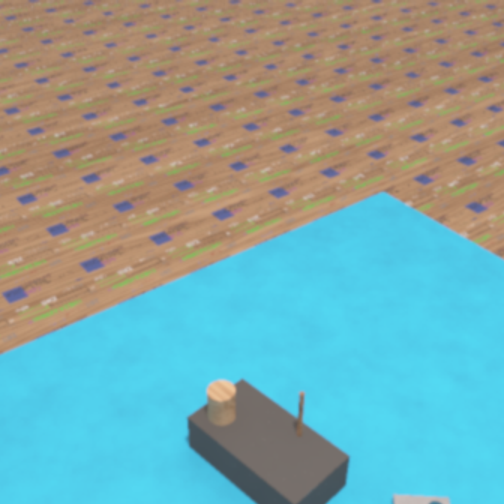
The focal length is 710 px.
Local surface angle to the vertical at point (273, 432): 90 degrees
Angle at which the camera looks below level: 35 degrees
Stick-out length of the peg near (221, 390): 0.041 meters
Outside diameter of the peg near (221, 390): 0.032 meters
